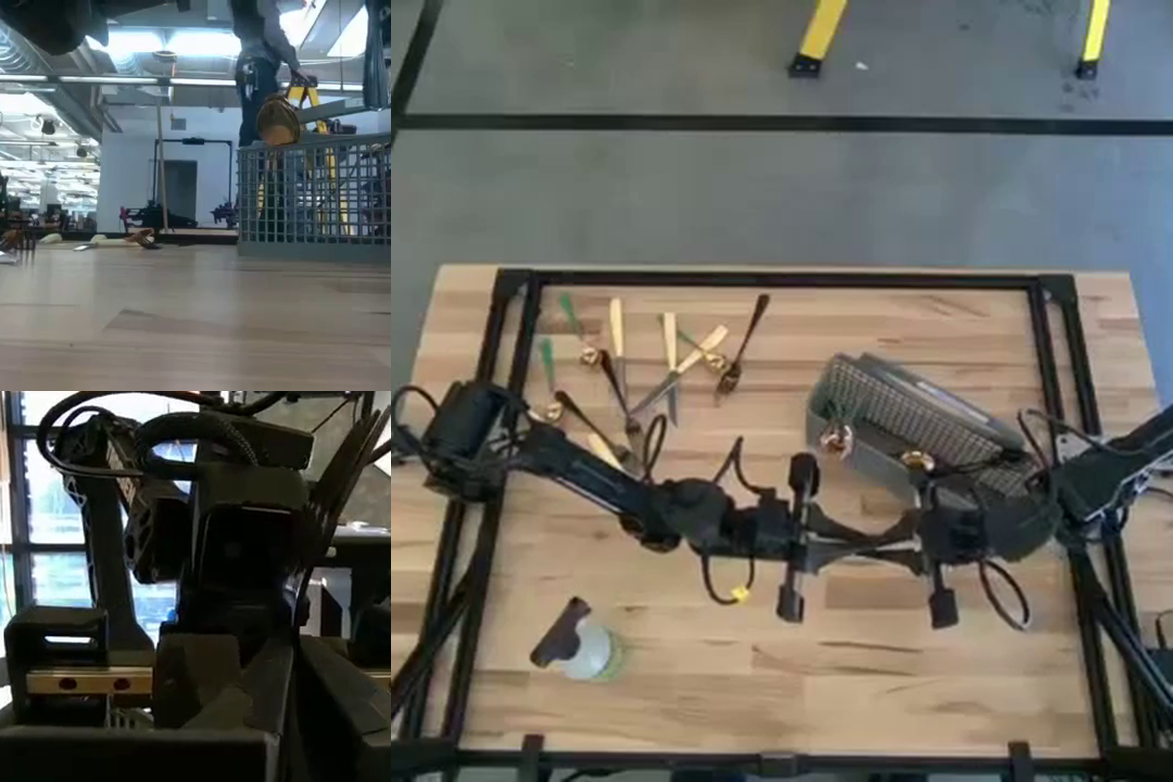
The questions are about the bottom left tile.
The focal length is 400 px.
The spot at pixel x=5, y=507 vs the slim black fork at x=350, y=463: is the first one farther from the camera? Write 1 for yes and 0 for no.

1

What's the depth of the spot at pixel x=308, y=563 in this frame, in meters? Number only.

0.174

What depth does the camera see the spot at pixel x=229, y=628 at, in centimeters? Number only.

17.3

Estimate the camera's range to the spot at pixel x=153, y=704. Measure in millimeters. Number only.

156

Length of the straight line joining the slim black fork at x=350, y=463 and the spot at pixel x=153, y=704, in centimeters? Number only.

12.2

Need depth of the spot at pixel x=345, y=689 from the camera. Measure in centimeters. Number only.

6.9

